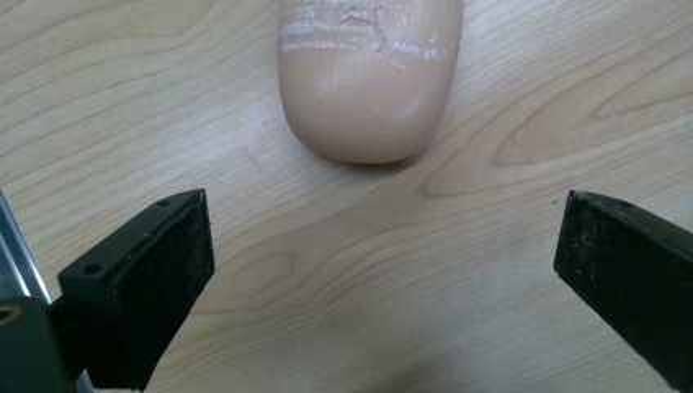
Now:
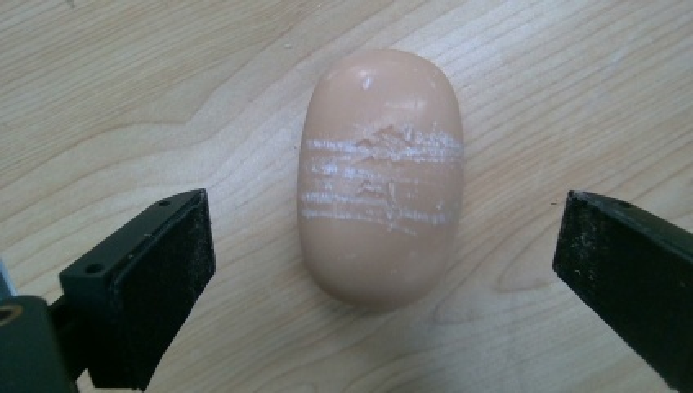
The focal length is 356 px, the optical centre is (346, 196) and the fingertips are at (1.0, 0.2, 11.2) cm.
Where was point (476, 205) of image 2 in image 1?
[476, 71]
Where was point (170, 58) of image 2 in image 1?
out of view
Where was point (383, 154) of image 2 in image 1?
out of view
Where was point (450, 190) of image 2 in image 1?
[446, 23]
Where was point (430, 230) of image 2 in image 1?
[421, 64]
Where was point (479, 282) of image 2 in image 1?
[476, 153]
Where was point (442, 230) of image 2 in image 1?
[434, 66]
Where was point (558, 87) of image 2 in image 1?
out of view
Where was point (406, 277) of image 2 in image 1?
[391, 116]
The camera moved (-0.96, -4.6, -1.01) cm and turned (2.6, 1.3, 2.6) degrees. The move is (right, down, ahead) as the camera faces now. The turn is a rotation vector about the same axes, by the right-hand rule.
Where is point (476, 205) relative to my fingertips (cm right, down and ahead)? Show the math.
In image 1: (476, 71)
Lens distortion: small
Corrected for the turn = (476, 71) rotated by (-2.6, -1.3, -2.6) degrees = (460, 84)
Parallax in y = 84 - 205 = -121 px
Pixels from centre = 84 - 196 = -112 px
Depth = (focal length * move down - pixels from centre * move ahead) / parallax = (356 * (-4.6) - (-112) * (-1.01)) / (-121) = (-1637.6 - 113.12) / (-121) = -1750.72 / (-121) = 14.5 cm
Right of the camera = (x - centre x) * depth / focal length = (476 - 346) * 14.5 / 356 = 5.3 cm
Down from the camera = (y - centre y) * depth / focal length = (205 - 196) * 14.5 / 356 = 0.4 cm
Offset = (right, down, depth) - fingertips = (5.3, 0.4, 14.5) - (1.0, 0.2, 11.2) = (4.3, 0.2, 3.3) cm
Between the fingers? no
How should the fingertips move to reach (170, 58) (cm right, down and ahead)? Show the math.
In image 1: out of view, so can't triangulate
Depth ≈ 14.6 cm
Right of the camera = (x - centre x) * depth / focal length = (170 - 346) * 14.6 / 356 = -7.2 cm
Down from the camera = (y - centre y) * depth / focal length = (58 - 196) * 14.6 / 356 = -5.7 cm
Offset = (right, down, depth) - fingertips = (-7.2, -5.7, 14.6) - (1.0, 0.2, 11.2) = (-8.2, -5.9, 3.4) cm
Between the fingers? no
